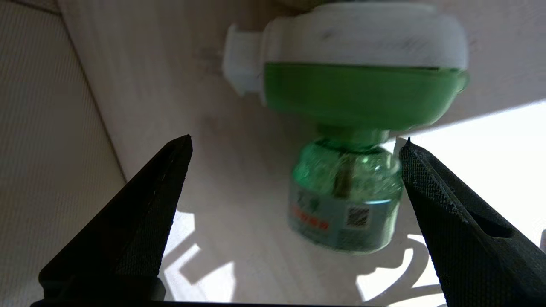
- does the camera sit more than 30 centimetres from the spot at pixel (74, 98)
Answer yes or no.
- No
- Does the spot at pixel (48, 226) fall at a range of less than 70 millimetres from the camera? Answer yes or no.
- No
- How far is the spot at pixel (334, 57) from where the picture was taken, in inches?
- 3.3 inches
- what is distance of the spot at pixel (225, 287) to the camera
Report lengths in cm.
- 17.3 centimetres
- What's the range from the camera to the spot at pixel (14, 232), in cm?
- 10.2 centimetres
